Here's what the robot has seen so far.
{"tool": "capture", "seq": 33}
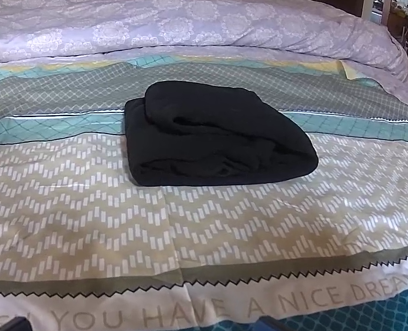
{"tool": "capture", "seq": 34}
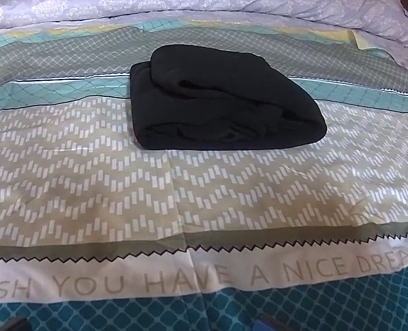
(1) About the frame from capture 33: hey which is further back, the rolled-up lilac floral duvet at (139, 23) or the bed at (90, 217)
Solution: Looks like the rolled-up lilac floral duvet.
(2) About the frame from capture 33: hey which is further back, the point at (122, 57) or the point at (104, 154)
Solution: The point at (122, 57) is further away.
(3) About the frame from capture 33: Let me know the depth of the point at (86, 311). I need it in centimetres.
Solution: Close to 22.3 centimeters.
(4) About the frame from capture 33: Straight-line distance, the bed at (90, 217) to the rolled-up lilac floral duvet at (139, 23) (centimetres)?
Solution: Just about 77.6 centimeters.
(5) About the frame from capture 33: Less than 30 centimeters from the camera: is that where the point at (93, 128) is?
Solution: no
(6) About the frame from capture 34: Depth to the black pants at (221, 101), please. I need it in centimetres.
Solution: 37.0 centimeters from the camera.
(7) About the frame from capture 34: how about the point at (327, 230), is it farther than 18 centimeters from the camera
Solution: yes
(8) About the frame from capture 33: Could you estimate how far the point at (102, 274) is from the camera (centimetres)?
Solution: I'd estimate 26.0 centimeters.
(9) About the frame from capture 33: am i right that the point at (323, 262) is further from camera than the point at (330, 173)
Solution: no
